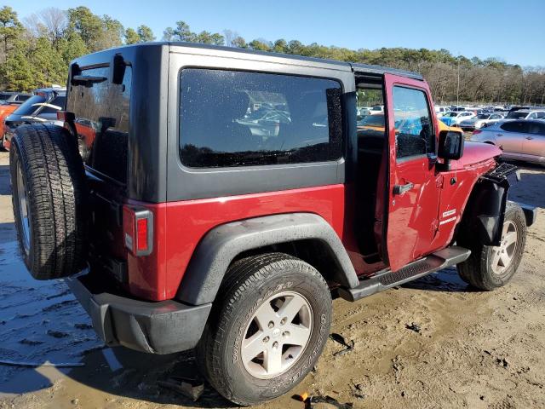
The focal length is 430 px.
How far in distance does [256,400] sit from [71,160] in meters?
1.76

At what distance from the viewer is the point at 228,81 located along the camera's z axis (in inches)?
90.9

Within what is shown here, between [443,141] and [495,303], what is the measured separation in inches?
69.2

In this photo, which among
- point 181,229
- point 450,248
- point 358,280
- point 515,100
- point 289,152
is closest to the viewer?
point 181,229

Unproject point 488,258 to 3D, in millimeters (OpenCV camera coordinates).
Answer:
(2043, 512, 4035)

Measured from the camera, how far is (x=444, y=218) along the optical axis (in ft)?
12.2

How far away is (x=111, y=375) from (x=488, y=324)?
305cm

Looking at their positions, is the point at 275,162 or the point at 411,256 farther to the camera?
the point at 411,256

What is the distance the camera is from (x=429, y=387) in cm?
282

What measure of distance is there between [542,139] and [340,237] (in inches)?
482

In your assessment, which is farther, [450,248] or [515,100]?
[515,100]

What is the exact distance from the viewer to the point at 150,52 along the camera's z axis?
2.09 m

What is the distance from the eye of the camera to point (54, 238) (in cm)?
235

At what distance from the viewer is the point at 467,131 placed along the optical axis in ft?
93.9

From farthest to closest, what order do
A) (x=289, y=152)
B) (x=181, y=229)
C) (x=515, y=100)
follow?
(x=515, y=100) → (x=289, y=152) → (x=181, y=229)

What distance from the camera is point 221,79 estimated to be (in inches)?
89.9

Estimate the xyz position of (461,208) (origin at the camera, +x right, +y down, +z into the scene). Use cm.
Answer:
(175, 4, 395)

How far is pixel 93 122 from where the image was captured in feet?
9.01

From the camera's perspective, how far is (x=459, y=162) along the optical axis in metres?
3.74

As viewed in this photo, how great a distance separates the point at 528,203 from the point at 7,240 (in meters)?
9.03

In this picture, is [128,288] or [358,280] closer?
[128,288]

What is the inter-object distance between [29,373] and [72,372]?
0.91 feet

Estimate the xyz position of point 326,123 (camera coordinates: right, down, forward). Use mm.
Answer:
(352, -529, 2771)
